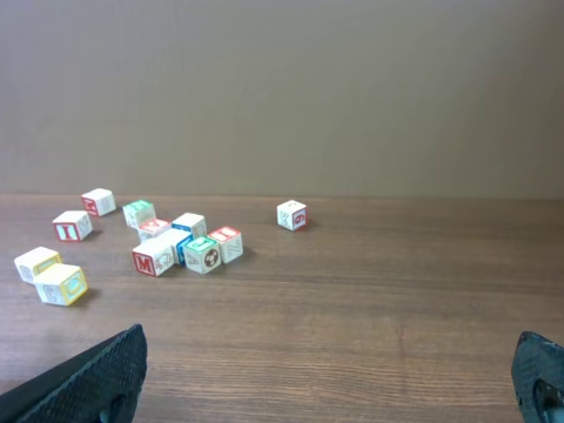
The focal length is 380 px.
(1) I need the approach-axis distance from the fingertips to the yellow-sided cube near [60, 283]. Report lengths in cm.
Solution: 23.6 centimeters ahead.
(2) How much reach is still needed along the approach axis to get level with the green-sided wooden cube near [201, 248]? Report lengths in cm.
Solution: The green-sided wooden cube near [201, 248] is 30.0 centimeters ahead.
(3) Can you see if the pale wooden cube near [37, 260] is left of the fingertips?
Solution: Yes.
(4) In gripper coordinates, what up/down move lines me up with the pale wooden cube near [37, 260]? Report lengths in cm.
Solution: The TCP, moving up or down in the tool frame to center on the pale wooden cube near [37, 260], needs to go 14.7 centimeters down.
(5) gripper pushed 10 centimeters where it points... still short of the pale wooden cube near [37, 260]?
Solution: Yes.
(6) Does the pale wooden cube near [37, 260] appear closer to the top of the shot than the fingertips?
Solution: Yes.
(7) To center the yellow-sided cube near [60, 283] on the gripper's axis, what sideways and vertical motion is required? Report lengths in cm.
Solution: To center the yellow-sided cube near [60, 283] on the tool axis, the gripper moves 26.9 centimeters to the left and 15.1 centimeters down.
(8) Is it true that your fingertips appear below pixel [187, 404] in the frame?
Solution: No.
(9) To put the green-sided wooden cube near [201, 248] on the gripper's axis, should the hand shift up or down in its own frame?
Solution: In the gripper's own frame, the vertical direction toward the green-sided wooden cube near [201, 248] is down.
